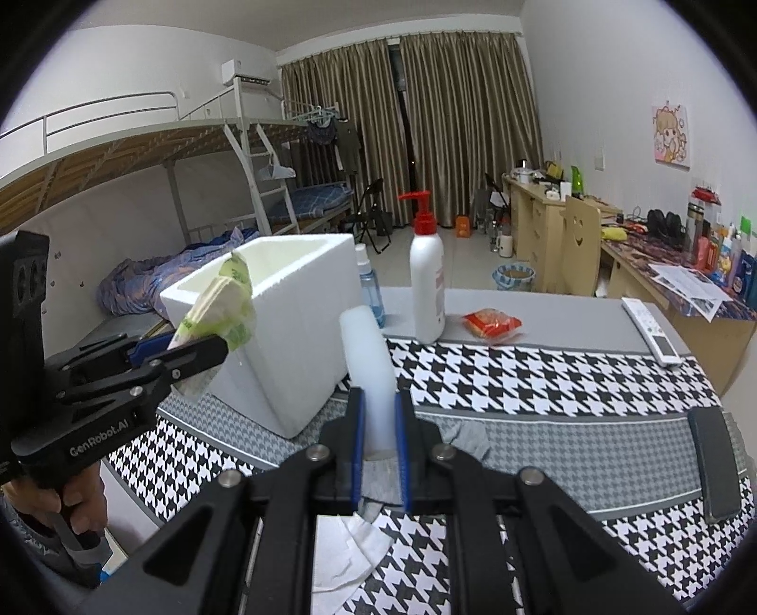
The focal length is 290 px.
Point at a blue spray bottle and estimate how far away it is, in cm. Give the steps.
Location: (372, 294)
Edges: (359, 243), (380, 327)
Apparent size = sqrt((380 - 359)^2 + (327 - 243)^2) = 87 px
Actual size ≈ 13.1 cm
Depth = focal length * actual size / apparent size = 290 * 13.1 / 87 = 43.7 cm
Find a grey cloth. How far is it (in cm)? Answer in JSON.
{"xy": [462, 438], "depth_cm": 24.6}
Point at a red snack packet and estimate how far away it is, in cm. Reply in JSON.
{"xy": [492, 324], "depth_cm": 37.6}
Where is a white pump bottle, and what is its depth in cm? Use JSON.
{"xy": [426, 284], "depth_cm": 35.1}
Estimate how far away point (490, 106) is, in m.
2.62
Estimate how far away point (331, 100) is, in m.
3.01
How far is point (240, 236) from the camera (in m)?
1.58
